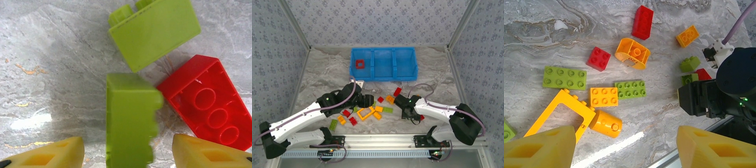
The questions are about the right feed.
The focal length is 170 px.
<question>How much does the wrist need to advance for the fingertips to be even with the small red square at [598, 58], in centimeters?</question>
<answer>~19.7 cm</answer>
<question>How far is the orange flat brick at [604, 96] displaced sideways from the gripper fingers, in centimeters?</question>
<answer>3.6 cm left</answer>
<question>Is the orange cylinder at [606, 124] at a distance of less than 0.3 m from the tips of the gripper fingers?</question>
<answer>yes</answer>
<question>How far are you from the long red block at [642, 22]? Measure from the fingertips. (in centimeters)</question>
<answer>~28.2 cm</answer>
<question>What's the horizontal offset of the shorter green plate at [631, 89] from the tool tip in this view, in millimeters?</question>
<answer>10 mm right</answer>
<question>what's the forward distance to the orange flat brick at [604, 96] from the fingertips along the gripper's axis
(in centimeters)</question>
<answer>~16.2 cm</answer>
